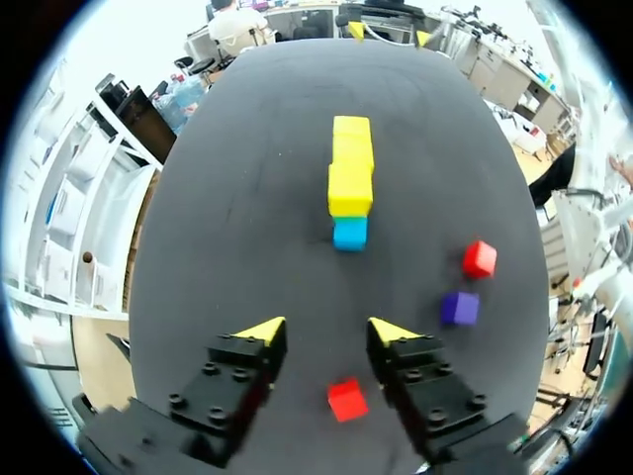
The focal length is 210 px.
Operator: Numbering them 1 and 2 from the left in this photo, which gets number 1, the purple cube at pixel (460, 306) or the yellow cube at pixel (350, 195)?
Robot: the yellow cube
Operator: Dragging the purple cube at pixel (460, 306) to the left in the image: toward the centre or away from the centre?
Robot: toward the centre
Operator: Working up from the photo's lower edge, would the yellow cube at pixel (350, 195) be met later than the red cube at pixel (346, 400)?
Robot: yes
